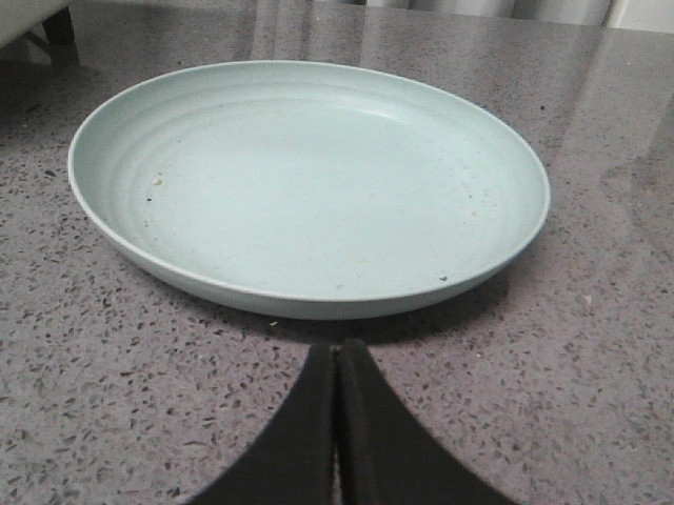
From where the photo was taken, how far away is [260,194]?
0.783 feet

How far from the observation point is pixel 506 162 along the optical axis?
0.254 m

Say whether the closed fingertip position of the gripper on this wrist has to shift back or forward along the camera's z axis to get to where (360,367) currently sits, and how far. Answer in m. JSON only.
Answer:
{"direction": "back", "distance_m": 0.019}

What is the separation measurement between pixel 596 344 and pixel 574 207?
95mm

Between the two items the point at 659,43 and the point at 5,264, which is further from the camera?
the point at 659,43

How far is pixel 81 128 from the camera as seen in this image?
0.703 ft

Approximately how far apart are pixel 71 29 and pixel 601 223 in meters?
0.372

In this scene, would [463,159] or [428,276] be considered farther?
[463,159]

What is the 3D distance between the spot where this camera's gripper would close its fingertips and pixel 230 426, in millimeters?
49

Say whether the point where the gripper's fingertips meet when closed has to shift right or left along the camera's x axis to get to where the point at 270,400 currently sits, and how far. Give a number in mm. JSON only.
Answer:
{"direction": "left", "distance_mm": 22}

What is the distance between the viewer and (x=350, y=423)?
8.2cm

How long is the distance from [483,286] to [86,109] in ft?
0.783

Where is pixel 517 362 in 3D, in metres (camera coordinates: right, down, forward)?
(0.060, 0.041, 0.177)

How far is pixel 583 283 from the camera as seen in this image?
0.706ft

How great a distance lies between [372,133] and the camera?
0.294m

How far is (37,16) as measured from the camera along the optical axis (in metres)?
0.302

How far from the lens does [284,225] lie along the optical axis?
222mm

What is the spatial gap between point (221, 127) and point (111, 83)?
0.099m

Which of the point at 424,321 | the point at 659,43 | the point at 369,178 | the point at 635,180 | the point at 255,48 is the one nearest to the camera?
the point at 424,321

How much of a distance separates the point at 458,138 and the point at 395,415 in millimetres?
223

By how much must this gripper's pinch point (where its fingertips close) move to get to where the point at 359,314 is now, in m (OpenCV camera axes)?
(0.005, -0.009, 0.048)

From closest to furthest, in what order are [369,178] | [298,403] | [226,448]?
[298,403], [226,448], [369,178]

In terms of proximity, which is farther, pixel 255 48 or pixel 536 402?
pixel 255 48

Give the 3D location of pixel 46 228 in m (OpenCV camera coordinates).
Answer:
(-0.118, -0.005, 0.208)

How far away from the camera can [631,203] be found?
0.891 ft

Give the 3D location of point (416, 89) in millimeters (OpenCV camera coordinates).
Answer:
(44, -89, 302)

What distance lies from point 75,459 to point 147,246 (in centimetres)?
8.3
